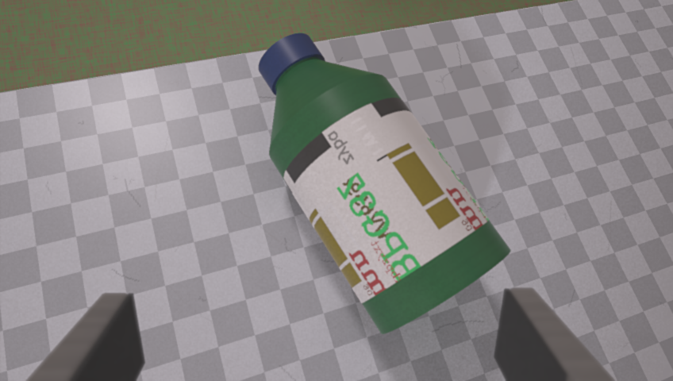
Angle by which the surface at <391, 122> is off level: 15 degrees
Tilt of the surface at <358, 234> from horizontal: 50 degrees
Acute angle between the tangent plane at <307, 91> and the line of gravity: 46 degrees
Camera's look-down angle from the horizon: 68 degrees
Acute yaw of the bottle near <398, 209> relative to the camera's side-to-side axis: 57 degrees
